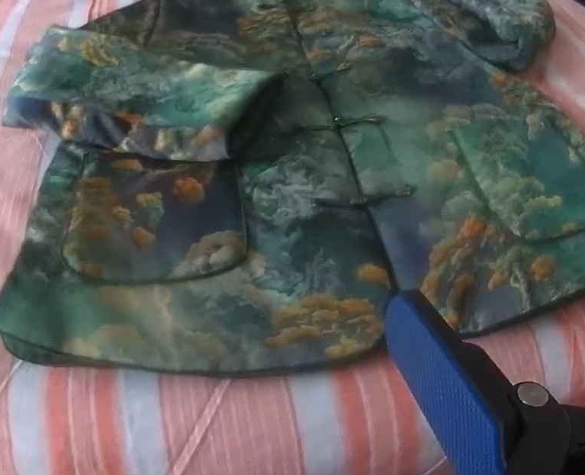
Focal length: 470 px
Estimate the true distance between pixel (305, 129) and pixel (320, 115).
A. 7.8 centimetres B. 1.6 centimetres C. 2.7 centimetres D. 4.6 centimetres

C

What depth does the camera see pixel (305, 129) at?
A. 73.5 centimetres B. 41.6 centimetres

B

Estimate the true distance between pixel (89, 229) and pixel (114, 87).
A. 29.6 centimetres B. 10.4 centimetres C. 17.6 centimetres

C

